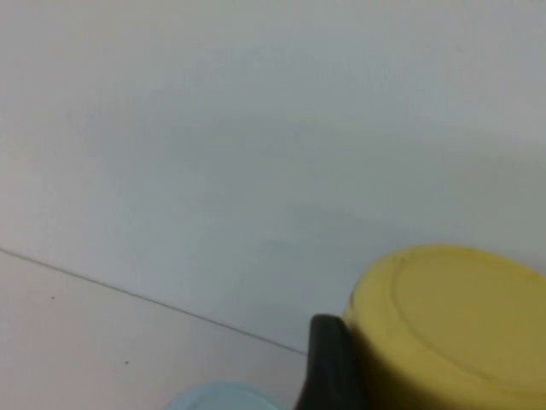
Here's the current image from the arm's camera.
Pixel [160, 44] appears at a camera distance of 24 centimeters.
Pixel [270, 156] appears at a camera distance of 26 centimeters.
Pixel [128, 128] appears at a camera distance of 29 centimeters.
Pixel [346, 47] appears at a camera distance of 21 centimeters.
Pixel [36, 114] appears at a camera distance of 31 centimeters.
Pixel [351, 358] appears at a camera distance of 10 centimeters.
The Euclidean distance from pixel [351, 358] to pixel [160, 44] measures 19 centimeters.
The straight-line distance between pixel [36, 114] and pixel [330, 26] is 19 centimeters.
